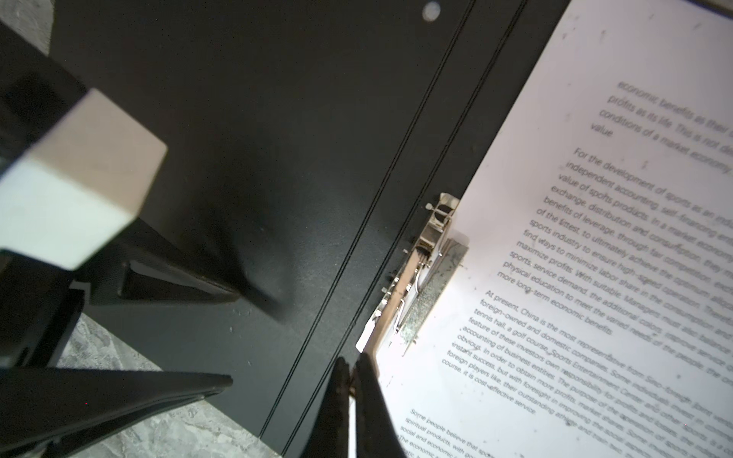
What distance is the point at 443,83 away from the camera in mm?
122

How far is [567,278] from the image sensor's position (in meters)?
0.123

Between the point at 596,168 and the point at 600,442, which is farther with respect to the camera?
the point at 600,442

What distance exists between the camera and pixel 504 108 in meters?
0.118

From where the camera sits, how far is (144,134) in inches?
2.88

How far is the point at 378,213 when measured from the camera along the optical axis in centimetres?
14.0

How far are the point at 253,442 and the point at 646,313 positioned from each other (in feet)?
0.820

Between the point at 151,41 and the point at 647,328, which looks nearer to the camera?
the point at 647,328

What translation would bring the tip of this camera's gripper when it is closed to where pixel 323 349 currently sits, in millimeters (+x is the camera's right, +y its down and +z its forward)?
(-15, 23, 68)

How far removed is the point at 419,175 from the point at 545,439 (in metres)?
0.152

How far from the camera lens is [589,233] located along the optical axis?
11.8cm

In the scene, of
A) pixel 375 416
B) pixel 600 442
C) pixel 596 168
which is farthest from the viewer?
pixel 600 442

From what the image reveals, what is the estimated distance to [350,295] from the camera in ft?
0.498

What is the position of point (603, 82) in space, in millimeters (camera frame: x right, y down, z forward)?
(108, -56, 108)

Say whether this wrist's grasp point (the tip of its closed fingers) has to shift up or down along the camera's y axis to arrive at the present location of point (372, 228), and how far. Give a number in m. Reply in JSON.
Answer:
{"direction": "up", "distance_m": 0.048}

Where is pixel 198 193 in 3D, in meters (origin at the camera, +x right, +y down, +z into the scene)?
(-0.095, -0.018, 0.163)

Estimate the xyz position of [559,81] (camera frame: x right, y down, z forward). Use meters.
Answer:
(0.092, -0.058, 0.111)

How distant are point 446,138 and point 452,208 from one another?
0.033 meters

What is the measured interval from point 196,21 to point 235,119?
5.4 centimetres

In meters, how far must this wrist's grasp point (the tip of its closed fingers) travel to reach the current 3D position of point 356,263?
0.061

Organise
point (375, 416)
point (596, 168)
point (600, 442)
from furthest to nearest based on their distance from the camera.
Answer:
1. point (600, 442)
2. point (596, 168)
3. point (375, 416)

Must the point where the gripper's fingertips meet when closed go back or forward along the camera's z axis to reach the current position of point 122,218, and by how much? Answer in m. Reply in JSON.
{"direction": "back", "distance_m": 0.034}

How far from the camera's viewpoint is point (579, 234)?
0.392 ft

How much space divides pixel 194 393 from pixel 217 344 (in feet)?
0.219

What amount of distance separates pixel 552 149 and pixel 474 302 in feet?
0.255

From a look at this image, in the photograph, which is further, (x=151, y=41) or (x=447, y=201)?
(x=151, y=41)

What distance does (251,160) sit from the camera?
151 mm
